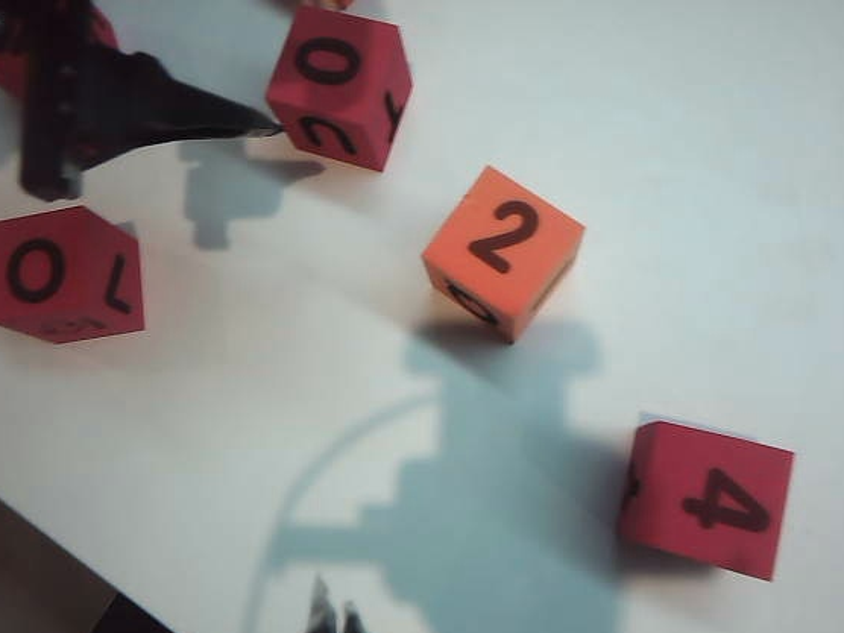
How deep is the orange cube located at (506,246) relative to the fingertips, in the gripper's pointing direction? 216 millimeters.
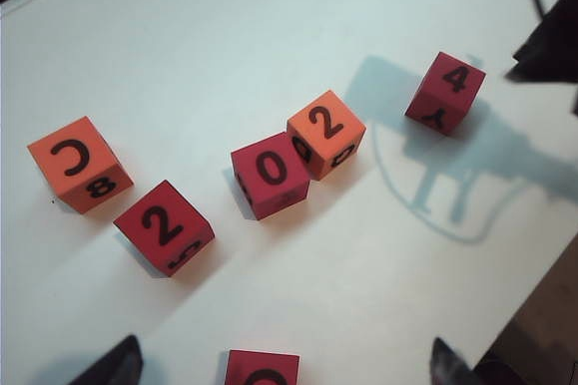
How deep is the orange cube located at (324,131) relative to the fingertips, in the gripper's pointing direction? 299 millimeters.
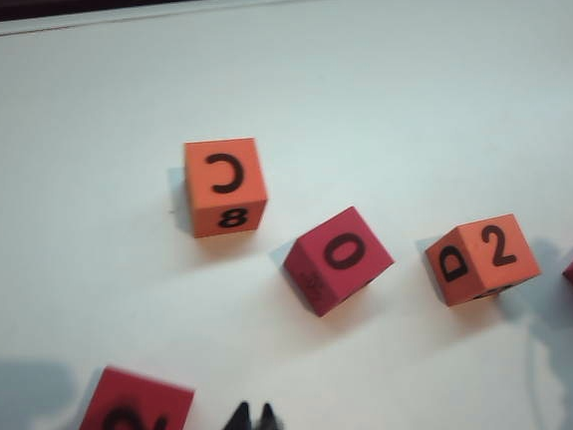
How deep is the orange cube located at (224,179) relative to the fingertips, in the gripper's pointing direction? 224 millimeters.
